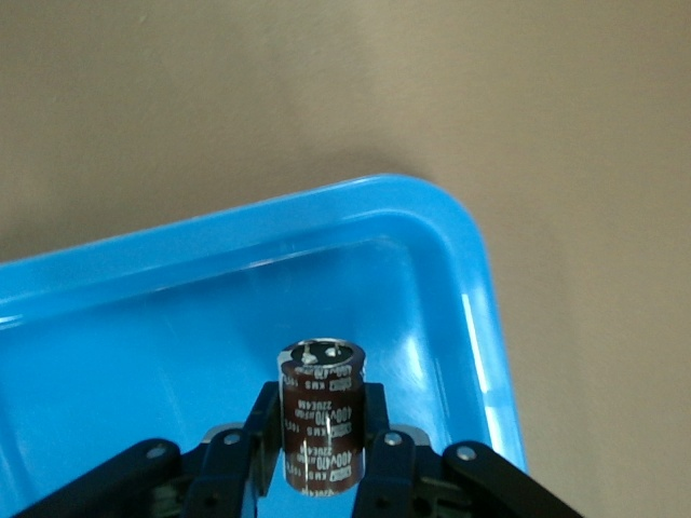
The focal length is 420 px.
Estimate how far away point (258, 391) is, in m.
0.19
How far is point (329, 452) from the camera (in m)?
0.14
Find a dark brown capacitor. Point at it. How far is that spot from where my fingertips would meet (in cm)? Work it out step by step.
Where the fingertips would meet: at (322, 421), depth ≈ 16.4 cm
Dark brown capacitor: at (320, 416), depth ≈ 13.4 cm
Forward = object depth - fingertip depth = 13.4 - 16.4 = -3.0 cm
Right of the fingertips ≈ 0.1 cm
Down from the fingertips ≈ -1.3 cm
Straight-line distance = √(forward² + right² + down²) = √((-3.0)² + 0.1² + (-1.3)²) = 3.3 cm
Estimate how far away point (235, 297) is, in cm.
18.0
